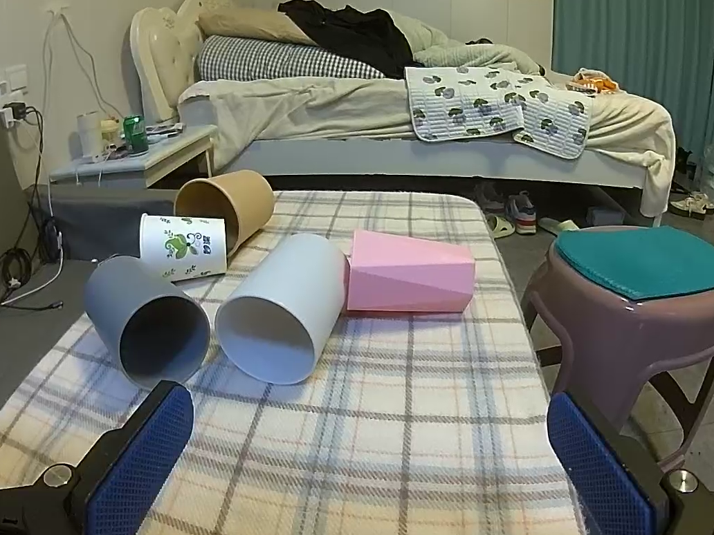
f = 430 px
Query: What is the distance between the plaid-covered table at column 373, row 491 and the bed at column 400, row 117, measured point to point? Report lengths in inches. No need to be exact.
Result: Estimated: 56in.
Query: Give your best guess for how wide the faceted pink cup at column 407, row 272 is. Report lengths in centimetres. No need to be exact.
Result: 6cm wide.
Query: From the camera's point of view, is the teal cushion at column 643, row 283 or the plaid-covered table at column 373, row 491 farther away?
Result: The teal cushion is more distant.
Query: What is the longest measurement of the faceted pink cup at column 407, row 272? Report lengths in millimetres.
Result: My estimate is 99mm.
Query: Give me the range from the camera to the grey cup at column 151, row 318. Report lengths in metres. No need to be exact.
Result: 0.32m from the camera.
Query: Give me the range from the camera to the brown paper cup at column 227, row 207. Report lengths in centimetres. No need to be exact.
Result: It's about 43cm away.
